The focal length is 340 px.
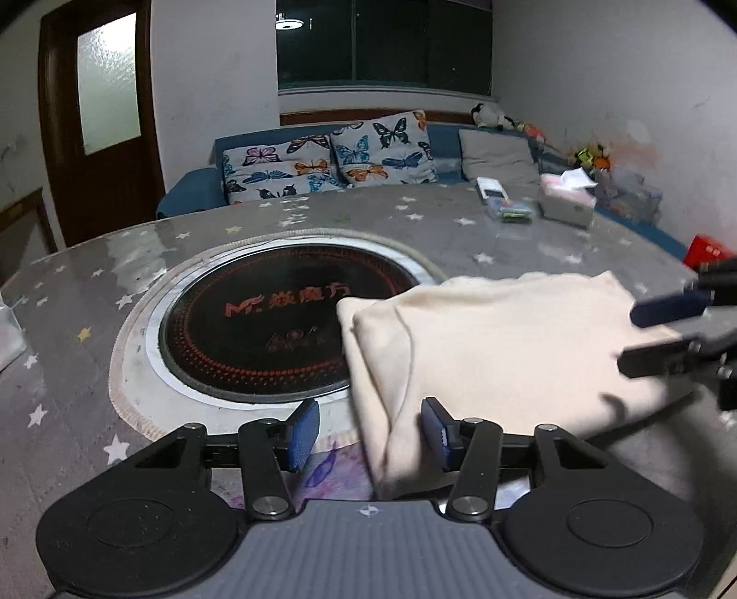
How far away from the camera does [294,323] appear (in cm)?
26.7

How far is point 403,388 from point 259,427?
0.09 metres

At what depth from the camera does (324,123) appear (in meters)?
1.94

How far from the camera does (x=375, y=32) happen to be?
81.61 inches

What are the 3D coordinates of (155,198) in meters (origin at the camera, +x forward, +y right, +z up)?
(1.799, -1.403, 0.819)

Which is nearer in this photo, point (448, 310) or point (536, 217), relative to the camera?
point (448, 310)

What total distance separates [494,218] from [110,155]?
2.40 m

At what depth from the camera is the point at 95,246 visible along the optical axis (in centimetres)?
44.0

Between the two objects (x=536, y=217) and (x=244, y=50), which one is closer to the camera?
(x=536, y=217)

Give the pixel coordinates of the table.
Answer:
(134, 293)

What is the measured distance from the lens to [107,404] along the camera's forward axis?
0.18m

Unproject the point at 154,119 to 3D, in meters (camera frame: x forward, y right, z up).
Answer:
(1.466, -1.291, 1.230)

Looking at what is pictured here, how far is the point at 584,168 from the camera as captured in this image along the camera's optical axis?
72.09 inches

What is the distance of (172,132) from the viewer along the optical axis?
1.56 metres

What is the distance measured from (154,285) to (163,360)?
0.14 m

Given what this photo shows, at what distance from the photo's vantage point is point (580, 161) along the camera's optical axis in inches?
73.76

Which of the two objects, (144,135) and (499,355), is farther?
(144,135)

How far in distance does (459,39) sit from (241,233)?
3.24 meters
